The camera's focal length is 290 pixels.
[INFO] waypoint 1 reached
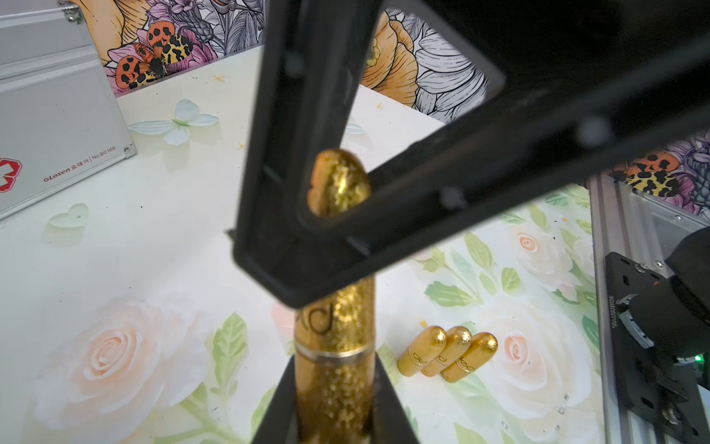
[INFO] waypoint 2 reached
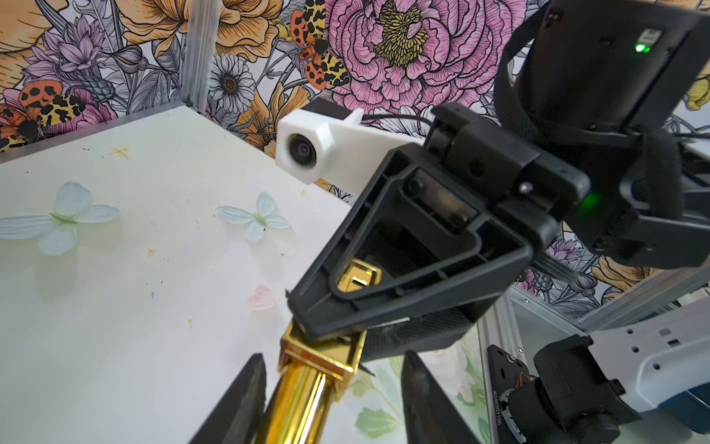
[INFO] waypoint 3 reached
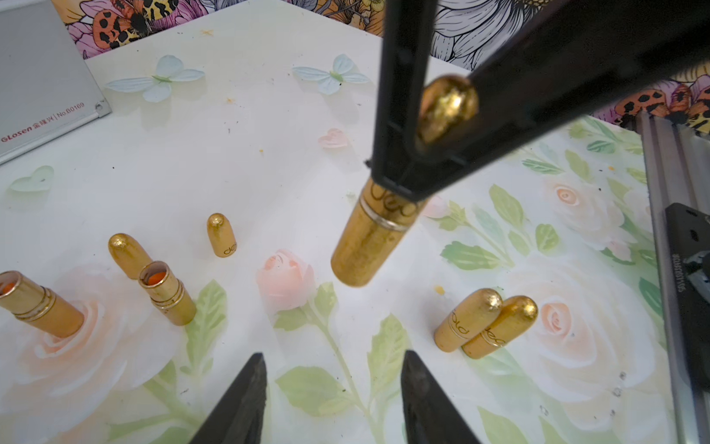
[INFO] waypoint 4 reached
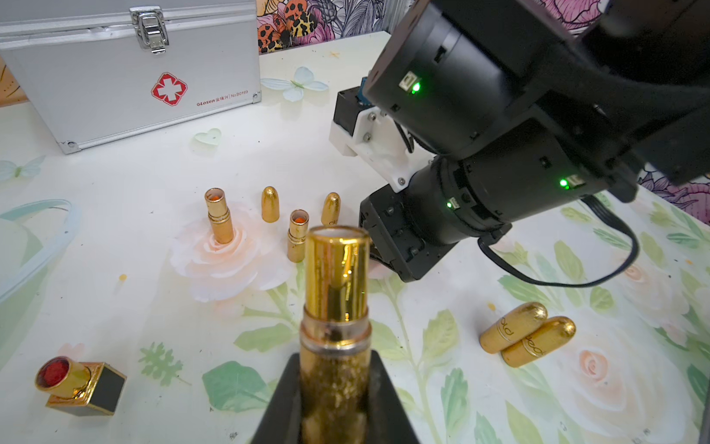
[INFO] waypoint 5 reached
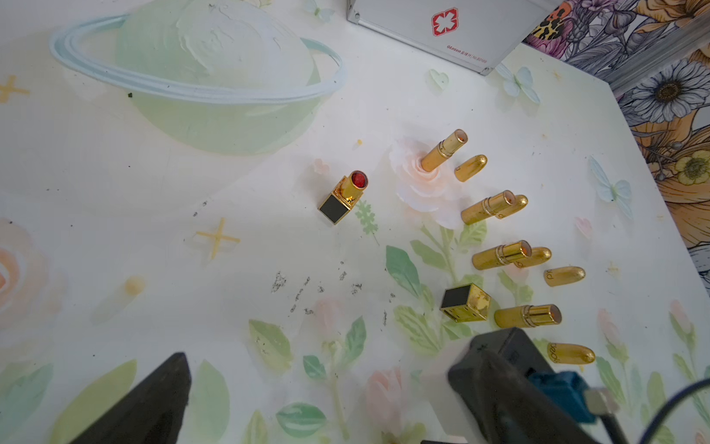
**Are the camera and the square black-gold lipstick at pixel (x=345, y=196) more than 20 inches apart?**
No.

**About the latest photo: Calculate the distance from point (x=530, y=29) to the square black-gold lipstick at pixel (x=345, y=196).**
15.3 inches.

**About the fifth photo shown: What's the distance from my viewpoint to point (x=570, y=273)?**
14.4 inches.

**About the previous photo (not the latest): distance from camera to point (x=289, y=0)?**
21.5 inches.

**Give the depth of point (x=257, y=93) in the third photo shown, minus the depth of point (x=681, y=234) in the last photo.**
-9.8 inches.

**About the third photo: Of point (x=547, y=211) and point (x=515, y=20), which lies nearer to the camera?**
Point (x=547, y=211).

